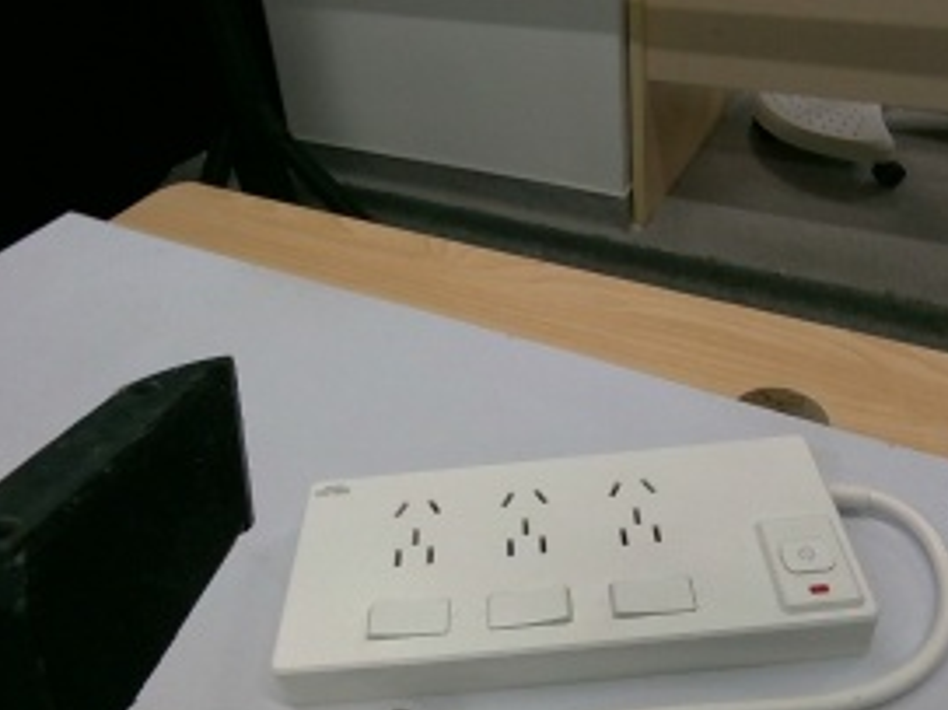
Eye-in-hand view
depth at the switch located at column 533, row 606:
0.272 meters.
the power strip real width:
0.088 meters.
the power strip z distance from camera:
0.283 meters.
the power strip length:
0.211 meters.
